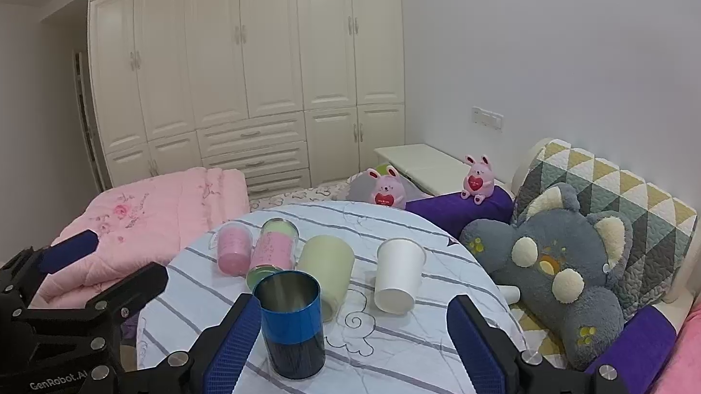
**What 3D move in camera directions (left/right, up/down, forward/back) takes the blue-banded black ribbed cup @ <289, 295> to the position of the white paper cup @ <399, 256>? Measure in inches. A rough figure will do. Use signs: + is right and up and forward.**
5, 1, 3

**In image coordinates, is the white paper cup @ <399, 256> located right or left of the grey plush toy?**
left

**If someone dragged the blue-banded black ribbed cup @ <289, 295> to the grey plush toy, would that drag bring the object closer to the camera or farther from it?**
farther

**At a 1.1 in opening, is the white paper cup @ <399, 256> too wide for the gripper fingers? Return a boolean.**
True

